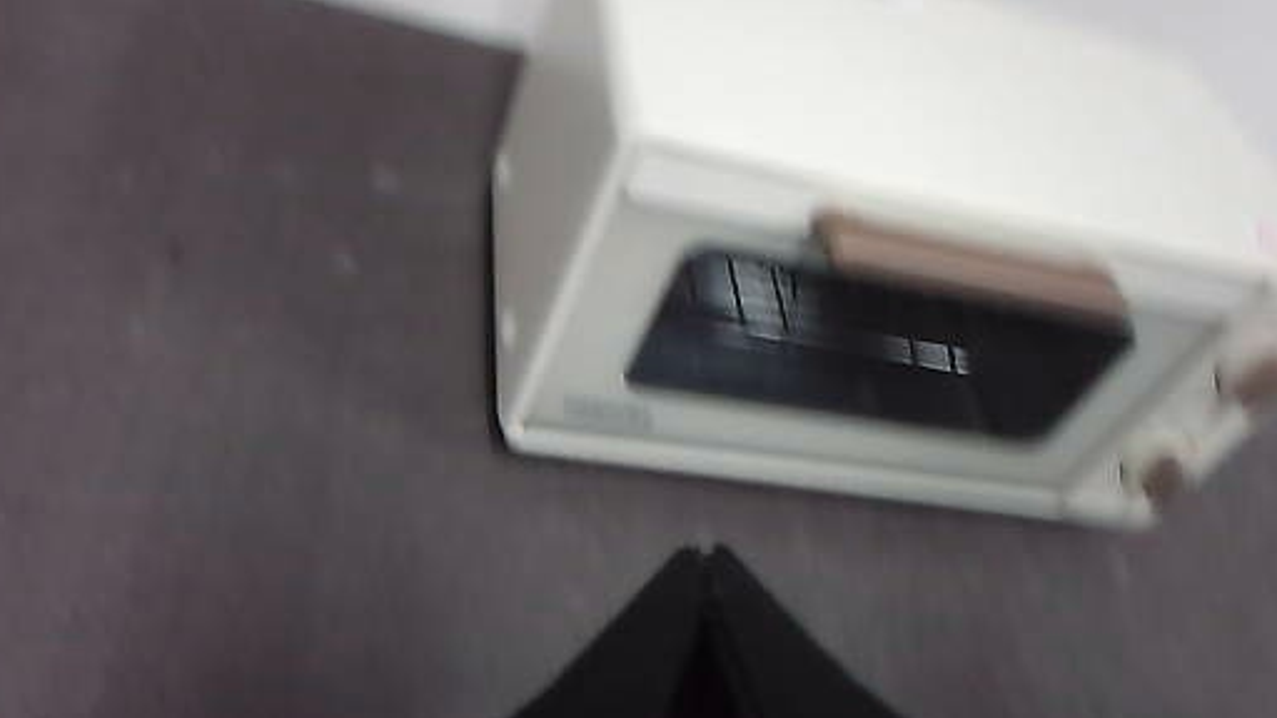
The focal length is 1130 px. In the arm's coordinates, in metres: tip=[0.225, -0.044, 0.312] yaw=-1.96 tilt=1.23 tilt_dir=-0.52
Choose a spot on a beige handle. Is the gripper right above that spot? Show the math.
Beige handle: at (864, 248)
Going straight down, the gripper lands: below the picture
Gap right in the picture ≈ 0.101 m
Gap up in the picture ≈ 0.258 m
Picture right, in the arm's axes = (cos(yaw), sin(yaw)) = (cos(-1.96), sin(-1.96)) = (-0.379, -0.925)
Picture up, in the arm's axes = (-sin(yaw), cos(yaw)) = (0.925, -0.379)
Move = gap right · picture right + gap up · picture up = 0.101 · (-0.379, -0.925) + 0.258 · (0.925, -0.379) = (0.200, -0.191) m
New position = tip + move = (0.225, -0.044) + (0.200, -0.191) = (0.425, -0.235) m
Distance to move = √(0.200² + (-0.191)²) = 0.277 m
Lined up (within 0.02 m)? 0.277 ≥ 0.02, so no
